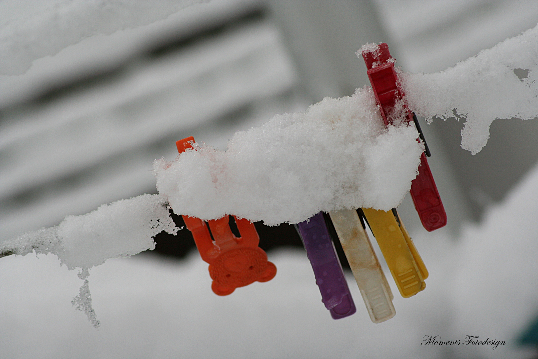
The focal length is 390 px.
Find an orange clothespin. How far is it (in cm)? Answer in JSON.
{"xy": [228, 248], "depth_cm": 16.8}
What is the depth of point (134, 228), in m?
0.171
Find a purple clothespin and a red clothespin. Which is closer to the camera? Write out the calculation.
Purple clothespin: at (326, 267), depth ≈ 17.2 cm
Red clothespin: at (386, 106), depth ≈ 15.1 cm
Comparison: 15.1 < 17.2
Closer: red clothespin
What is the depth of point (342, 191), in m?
0.159
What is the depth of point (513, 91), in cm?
14.6
